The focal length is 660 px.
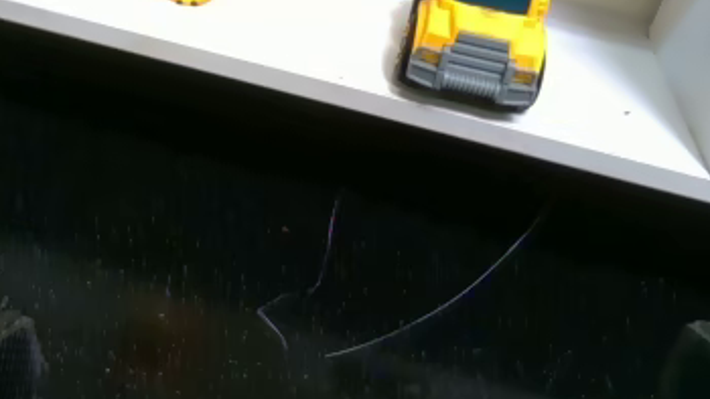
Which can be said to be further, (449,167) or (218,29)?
(449,167)

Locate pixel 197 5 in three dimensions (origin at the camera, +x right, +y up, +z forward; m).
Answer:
(-0.083, 0.103, 0.338)

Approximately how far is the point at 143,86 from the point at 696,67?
1.100ft

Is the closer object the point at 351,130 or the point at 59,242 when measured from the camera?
the point at 59,242

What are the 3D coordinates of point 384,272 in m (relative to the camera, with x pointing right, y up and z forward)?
(0.014, -0.037, 0.341)

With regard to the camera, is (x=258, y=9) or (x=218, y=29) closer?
(x=218, y=29)

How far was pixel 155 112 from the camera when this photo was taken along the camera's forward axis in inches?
16.46

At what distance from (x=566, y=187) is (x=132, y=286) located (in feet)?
0.917

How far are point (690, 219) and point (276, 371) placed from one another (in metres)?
0.295

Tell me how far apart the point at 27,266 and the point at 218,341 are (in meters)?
0.098

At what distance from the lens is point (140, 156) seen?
1.247ft

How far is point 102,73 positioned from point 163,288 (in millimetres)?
208

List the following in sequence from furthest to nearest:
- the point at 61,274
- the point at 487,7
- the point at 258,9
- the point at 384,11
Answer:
1. the point at 384,11
2. the point at 258,9
3. the point at 61,274
4. the point at 487,7

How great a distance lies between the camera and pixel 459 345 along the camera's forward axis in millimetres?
312

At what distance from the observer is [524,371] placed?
1.007ft

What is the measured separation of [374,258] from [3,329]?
0.870 ft

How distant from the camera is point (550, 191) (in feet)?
1.406

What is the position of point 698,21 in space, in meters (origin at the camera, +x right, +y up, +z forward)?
(0.183, 0.096, 0.356)

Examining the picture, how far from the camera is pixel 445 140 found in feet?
1.480

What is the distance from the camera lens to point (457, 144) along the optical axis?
1.481 feet

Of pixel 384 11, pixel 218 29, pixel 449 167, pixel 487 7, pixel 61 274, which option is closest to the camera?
pixel 487 7

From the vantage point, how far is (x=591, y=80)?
1.169 ft

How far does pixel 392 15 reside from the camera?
0.375 metres
